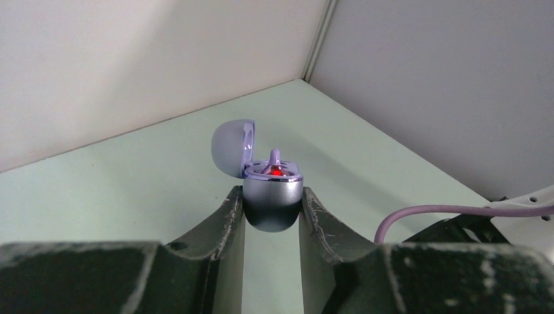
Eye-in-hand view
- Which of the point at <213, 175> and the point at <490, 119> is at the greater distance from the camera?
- The point at <490, 119>.
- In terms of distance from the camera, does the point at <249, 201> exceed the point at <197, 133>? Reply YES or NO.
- NO.
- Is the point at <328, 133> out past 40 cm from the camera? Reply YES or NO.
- YES.
